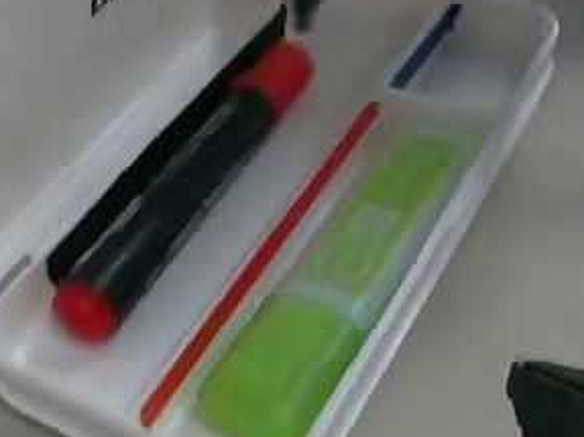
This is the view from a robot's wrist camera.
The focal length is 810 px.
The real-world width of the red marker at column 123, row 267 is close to 1.6 centimetres.
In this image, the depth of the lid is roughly 16.3 centimetres.
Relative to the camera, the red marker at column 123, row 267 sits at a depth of 20.0 centimetres.
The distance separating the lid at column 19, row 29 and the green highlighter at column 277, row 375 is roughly 9.2 centimetres.
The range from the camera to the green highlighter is 18.1 centimetres.
